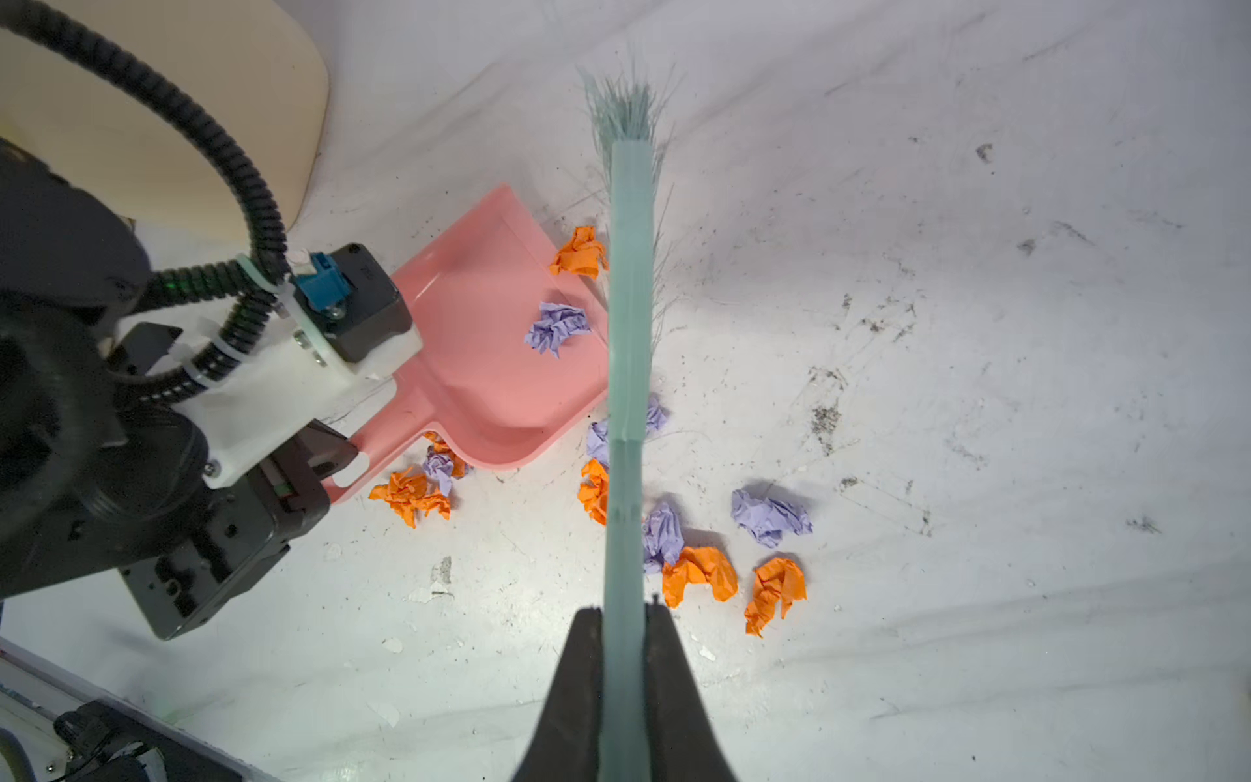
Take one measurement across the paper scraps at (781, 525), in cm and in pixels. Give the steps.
Physical size ≈ 4.6 cm
Edges: (732, 511), (809, 533)
Apparent size = √((809 − 732)² + (533 − 511)²) = 80 px
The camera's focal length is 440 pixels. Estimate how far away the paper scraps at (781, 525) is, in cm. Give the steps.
Distance = focal length × physical size / apparent size = 440 × 4.6 / 80 = 25.3 cm
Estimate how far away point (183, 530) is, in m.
0.16
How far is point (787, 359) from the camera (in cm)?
27.3
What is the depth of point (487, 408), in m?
0.31
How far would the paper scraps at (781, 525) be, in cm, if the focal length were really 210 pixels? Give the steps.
Distance = focal length × physical size / apparent size = 210 × 4.6 / 80 = 12.1 cm
